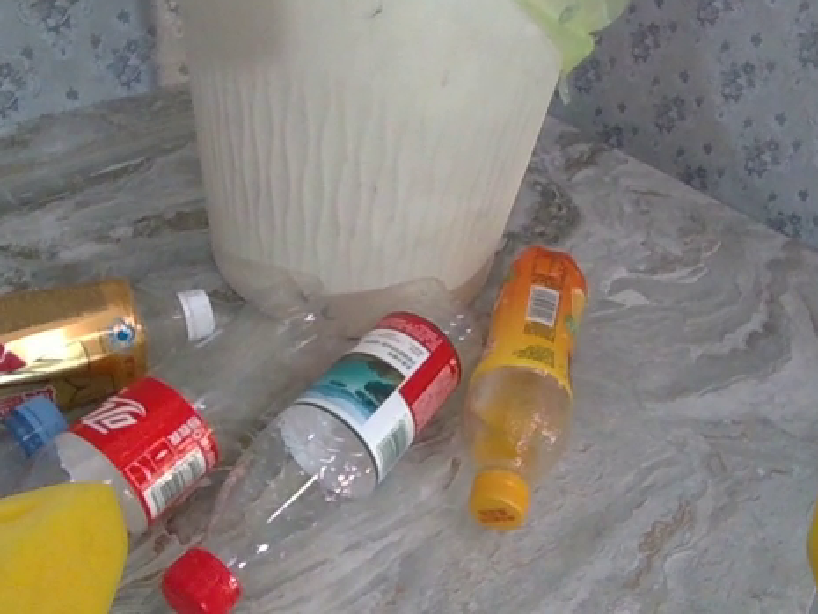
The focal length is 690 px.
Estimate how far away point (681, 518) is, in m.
0.410
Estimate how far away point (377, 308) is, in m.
0.449
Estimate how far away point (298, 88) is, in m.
0.355
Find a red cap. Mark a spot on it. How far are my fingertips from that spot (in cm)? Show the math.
Where the fingertips would meet: at (465, 522), depth ≈ 9.3 cm
Red cap: at (197, 586), depth ≈ 28.9 cm
Ahead = object depth − fingertip depth = 28.9 − 9.3 = 19.6 cm
Right of the fingertips ≈ -11.0 cm
Down from the fingertips ≈ 10.1 cm
Distance = √(ahead² + right² + down²) = √(19.6² + (-11.0)² + 10.1²) = 24.6 cm
